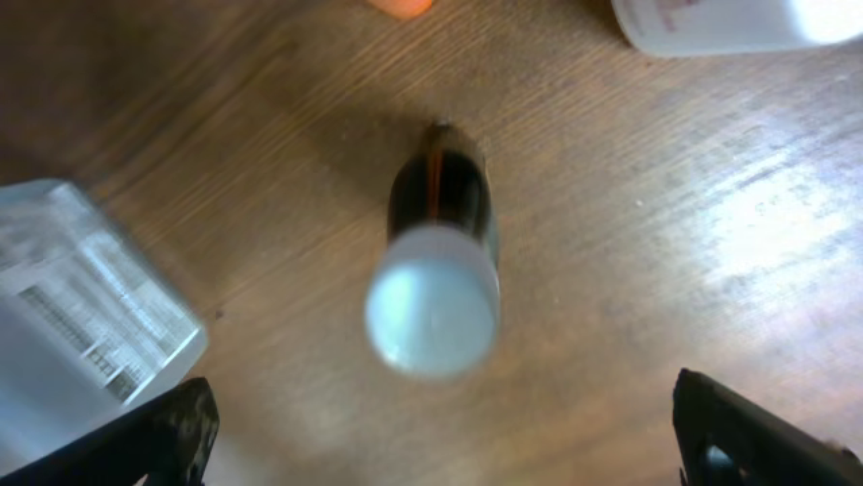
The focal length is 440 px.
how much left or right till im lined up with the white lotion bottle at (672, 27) 7.2 centimetres to the right
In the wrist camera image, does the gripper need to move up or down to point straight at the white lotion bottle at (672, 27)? up
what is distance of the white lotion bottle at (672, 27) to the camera 12.8 centimetres
